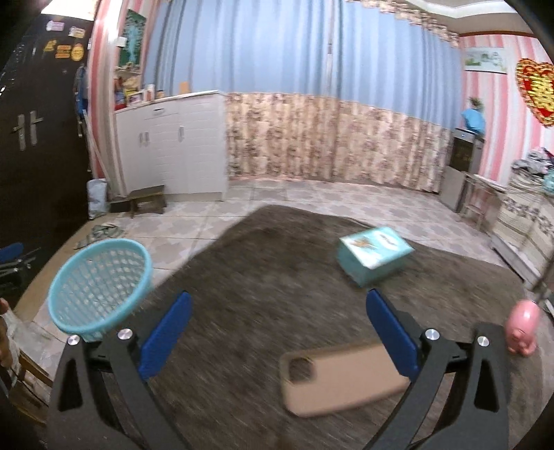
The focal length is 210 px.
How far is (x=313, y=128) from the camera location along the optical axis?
207.9 centimetres

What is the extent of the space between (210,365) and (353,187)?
2383mm

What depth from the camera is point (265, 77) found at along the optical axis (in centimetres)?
177.4

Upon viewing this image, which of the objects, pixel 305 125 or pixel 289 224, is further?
pixel 305 125

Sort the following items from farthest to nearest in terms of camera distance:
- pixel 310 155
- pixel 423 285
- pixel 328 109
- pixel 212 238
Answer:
pixel 310 155, pixel 328 109, pixel 212 238, pixel 423 285

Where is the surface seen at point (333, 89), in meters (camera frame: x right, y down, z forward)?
(0.592, -1.442, 1.845)

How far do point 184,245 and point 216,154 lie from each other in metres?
0.795

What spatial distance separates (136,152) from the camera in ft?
4.882

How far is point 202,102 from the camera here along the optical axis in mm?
1353

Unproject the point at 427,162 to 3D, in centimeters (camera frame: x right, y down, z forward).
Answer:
(195.0, -84.6, 218.3)

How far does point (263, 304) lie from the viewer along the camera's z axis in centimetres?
28.1

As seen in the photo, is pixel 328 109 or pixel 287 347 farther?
pixel 328 109

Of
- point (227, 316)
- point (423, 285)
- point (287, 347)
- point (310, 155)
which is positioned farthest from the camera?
point (310, 155)

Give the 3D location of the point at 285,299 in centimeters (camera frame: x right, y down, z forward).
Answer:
(1.2, 10.2, 29.1)

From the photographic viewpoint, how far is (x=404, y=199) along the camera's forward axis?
2.123 metres

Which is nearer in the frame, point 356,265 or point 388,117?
point 356,265

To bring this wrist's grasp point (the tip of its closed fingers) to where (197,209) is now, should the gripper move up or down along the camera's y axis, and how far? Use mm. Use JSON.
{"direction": "up", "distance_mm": 180}

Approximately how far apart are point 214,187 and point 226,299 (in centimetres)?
160.2

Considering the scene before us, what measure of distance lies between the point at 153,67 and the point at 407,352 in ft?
8.607

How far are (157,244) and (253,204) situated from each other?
85.1 cm

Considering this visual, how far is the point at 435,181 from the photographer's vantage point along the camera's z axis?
227.7cm

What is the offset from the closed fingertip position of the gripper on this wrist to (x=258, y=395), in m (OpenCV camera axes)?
(-0.021, 0.138, 0.043)

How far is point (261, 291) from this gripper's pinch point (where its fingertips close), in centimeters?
18.1

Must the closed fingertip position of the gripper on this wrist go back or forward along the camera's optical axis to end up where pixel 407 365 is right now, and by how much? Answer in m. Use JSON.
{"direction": "back", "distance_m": 0.071}

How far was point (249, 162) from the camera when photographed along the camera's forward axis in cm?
226.7

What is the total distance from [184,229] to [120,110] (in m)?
1.277

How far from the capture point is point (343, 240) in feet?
1.107
